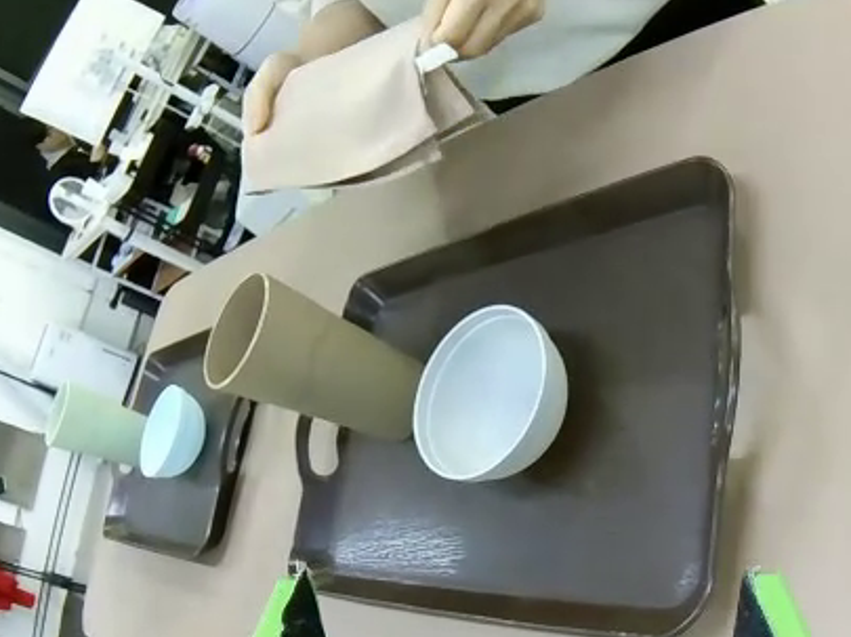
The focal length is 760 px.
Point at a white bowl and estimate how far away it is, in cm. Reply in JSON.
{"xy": [492, 398], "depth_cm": 51.7}
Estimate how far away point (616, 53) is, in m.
0.683
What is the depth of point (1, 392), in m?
3.618
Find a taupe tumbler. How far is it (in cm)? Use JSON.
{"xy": [278, 352], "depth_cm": 48.2}
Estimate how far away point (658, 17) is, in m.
0.655
